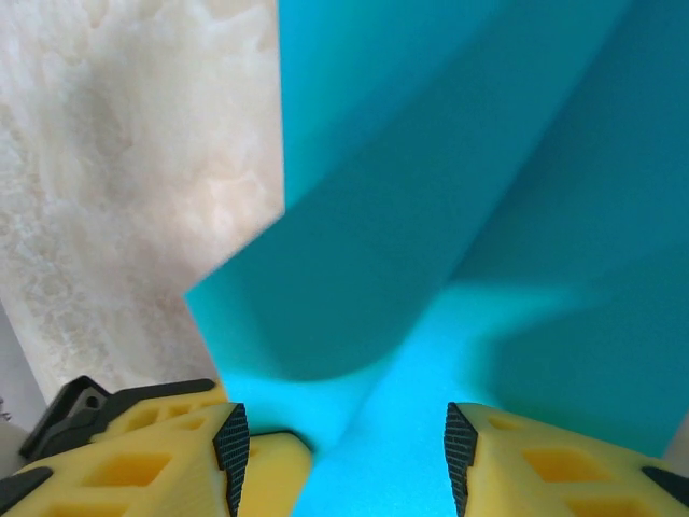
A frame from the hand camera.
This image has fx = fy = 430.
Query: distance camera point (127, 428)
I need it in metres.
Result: 0.135 m
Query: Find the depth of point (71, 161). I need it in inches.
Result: 8.6 in
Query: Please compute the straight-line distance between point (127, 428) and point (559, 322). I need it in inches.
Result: 5.1 in
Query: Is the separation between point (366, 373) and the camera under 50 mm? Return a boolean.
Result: false
